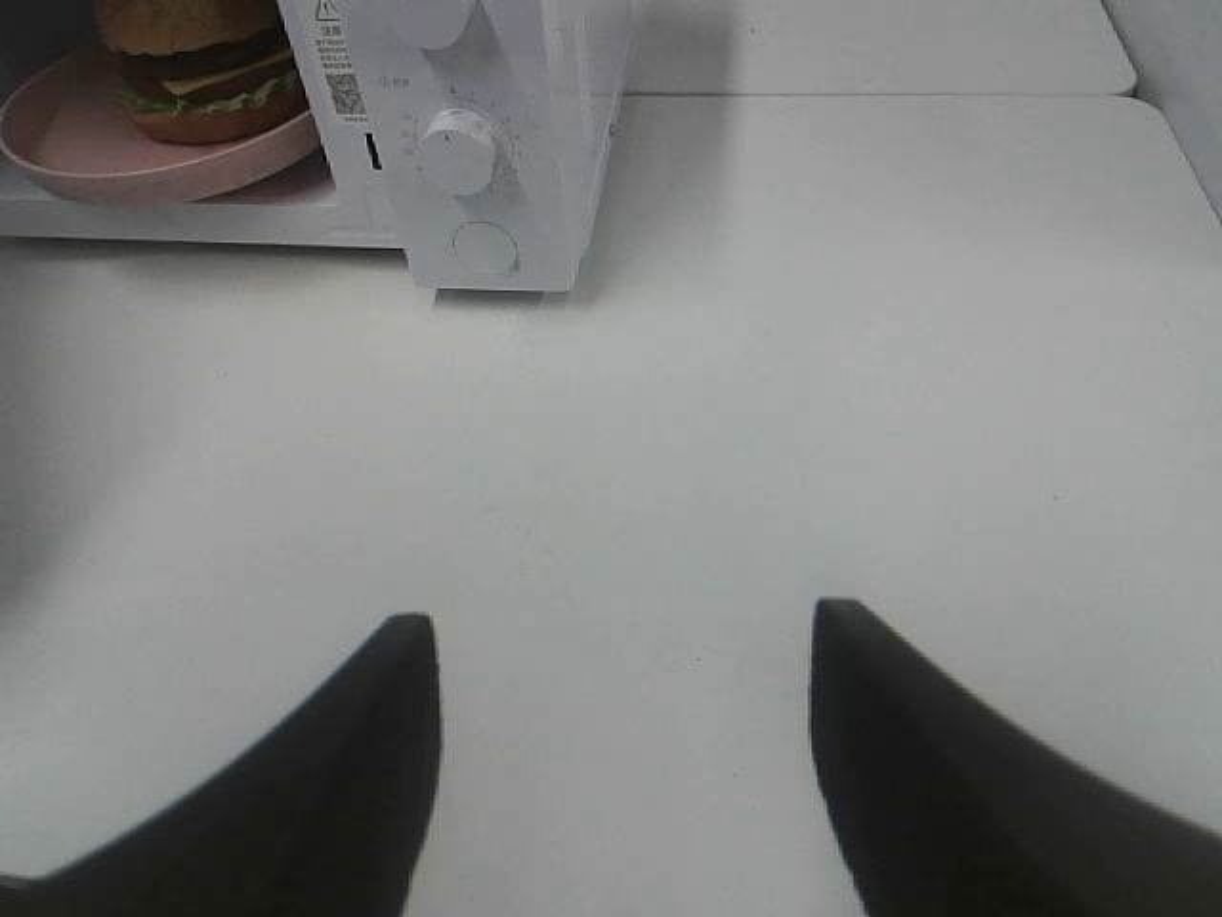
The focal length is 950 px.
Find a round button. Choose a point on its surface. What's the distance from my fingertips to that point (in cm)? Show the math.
Where the fingertips would meet: pixel (651, 747), depth ~ 11.6 cm
Round button: pixel (485, 249), depth ~ 49.7 cm
Forward = object depth - fingertip depth = 49.7 - 11.6 = 38.1 cm
Right of the fingertips ~ -7.0 cm
Down from the fingertips ~ -13.0 cm
Distance = sqrt(forward**2 + right**2 + down**2) = sqrt(38.1**2 + (-7.0)**2 + (-13.0)**2) = 40.9 cm
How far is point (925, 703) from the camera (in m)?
0.09
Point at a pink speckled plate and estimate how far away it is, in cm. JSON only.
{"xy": [69, 134], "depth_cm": 56.6}
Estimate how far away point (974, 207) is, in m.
0.58
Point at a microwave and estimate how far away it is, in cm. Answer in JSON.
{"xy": [464, 113], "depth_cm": 43.7}
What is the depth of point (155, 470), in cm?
46.4
